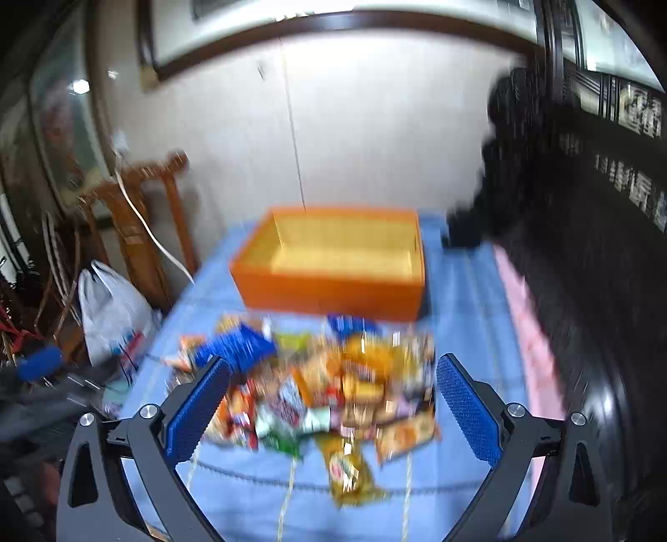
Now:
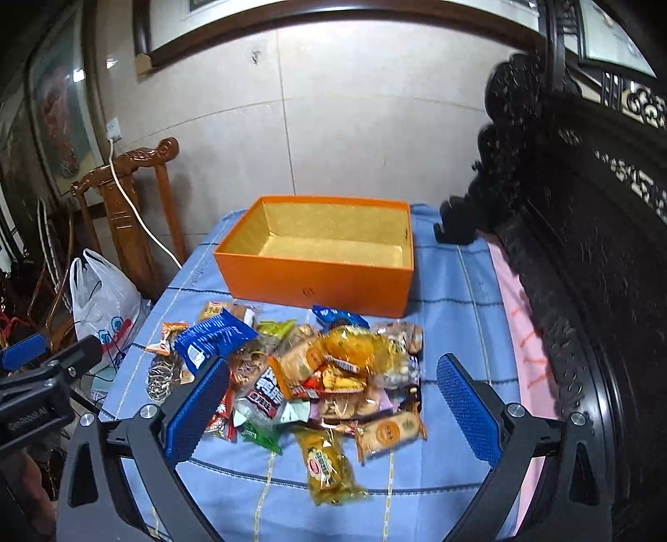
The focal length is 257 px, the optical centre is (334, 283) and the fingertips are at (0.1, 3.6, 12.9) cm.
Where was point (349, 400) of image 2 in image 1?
[367, 407]
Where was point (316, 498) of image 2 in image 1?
[338, 501]
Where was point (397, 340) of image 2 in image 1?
[411, 349]
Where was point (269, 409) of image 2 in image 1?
[292, 418]
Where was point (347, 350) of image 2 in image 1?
[364, 359]
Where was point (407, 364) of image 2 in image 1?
[421, 371]
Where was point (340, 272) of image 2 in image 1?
[352, 283]
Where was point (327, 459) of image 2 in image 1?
[349, 464]
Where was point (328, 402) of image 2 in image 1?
[348, 409]
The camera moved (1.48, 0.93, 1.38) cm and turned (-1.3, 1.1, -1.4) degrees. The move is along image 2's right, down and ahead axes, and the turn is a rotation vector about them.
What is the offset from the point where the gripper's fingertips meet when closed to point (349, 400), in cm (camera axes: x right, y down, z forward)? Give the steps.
Match in image 1: (367, 407)
Lens distortion: too large to triangulate
Estimated depth ≈ 29.4 cm
Right of the camera ≈ 1.8 cm
Down from the camera ≈ 14.5 cm
From the fingertips = (right, down, depth) − fingertips = (1.8, 14.5, 29.4) − (0.1, 3.6, 12.9) = (1.7, 10.9, 16.5) cm
Between the fingers? no
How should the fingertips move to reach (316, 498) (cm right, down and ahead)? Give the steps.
Match in image 1: (338, 501)
Lens distortion: too large to triangulate
Estimated depth ≈ 23.0 cm
Right of the camera ≈ -2.2 cm
Down from the camera ≈ 26.1 cm
From the fingertips = (right, down, depth) − fingertips = (-2.2, 26.1, 23.0) − (0.1, 3.6, 12.9) = (-2.3, 22.5, 10.1) cm
Between the fingers? no
